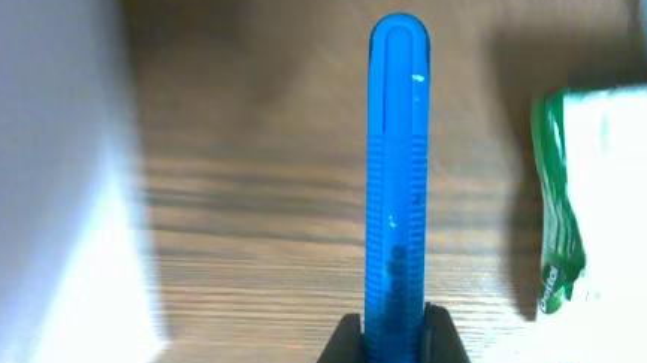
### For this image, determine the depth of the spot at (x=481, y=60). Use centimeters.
Looks like 15.9 cm.

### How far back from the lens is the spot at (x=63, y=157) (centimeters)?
Maybe 18.5 cm.

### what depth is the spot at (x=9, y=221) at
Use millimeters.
Its depth is about 192 mm.

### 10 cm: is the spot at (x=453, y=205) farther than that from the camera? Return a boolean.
true

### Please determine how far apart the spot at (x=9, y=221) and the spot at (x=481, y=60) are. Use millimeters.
Estimated: 182 mm.

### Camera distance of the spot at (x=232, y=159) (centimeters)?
The camera is 17.7 cm from the spot at (x=232, y=159).

